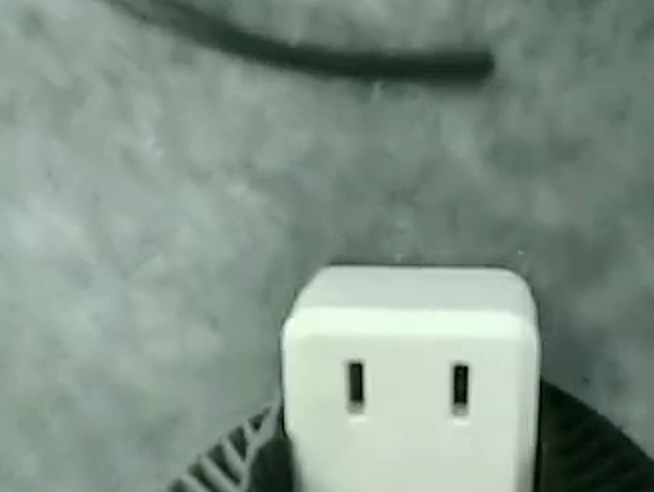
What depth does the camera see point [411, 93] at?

~103 mm

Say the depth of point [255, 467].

~98 mm

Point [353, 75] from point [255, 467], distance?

~44 mm

